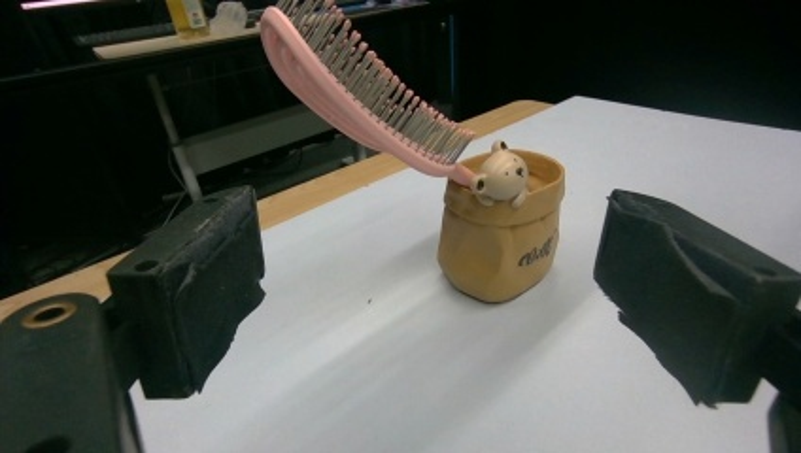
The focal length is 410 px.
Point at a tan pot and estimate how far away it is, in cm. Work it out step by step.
Location: (499, 240)
Endpoints: (442, 218), (558, 232)
Size in pixels = √((558 - 442)² + (232 - 218)²) = 117 px
Actual size ≈ 7.7 cm
Distance from the camera = focal length · actual size / size in pixels = 410 · 7.7 / 117 = 27.0 cm
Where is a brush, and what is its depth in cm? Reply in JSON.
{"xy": [329, 68], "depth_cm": 17.2}
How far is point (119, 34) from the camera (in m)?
1.142
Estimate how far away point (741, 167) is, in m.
0.403
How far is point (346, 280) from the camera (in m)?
0.308
